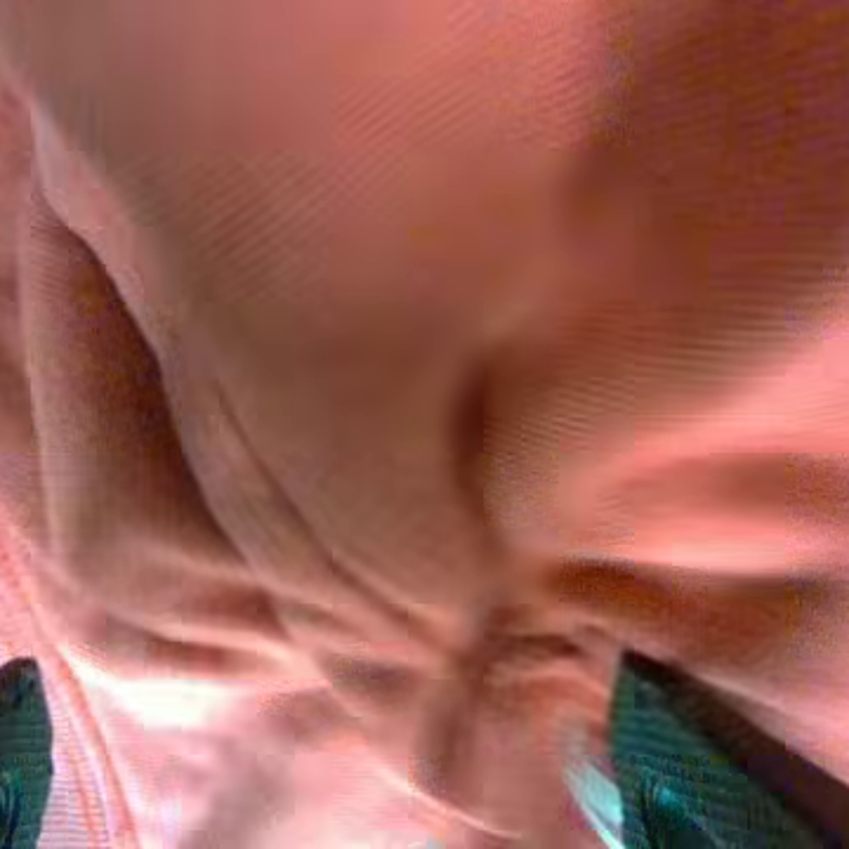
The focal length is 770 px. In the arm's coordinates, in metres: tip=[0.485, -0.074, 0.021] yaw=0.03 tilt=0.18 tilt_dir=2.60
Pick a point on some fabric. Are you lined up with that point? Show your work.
Fabric: pixel (387, 352)
Going straight down, the gripper lands at: (347, 610)
Offset right in the picture ≈ 0.005 m
Offset up in the picture ≈ 0.039 m
Picture right, in the arm's axes = (cos(yaw), sin(yaw)) = (cos(0.03), sin(0.03)) = (1.000, 0.030)
Picture up, in the arm's axes = (-sin(yaw), cos(yaw)) = (-0.030, 1.000)
Move = offset right × picture right + offset up × picture up = 0.005 × (1.000, 0.030) + 0.039 × (-0.030, 1.000) = (0.004, 0.039) m
New position = tip + move = (0.485, -0.074) + (0.004, 0.039) = (0.489, -0.035) m
Length of the move = √(0.004² + 0.039²) = 0.039 m
Lined up (within 0.02 m)? 0.039 ≥ 0.02, so no
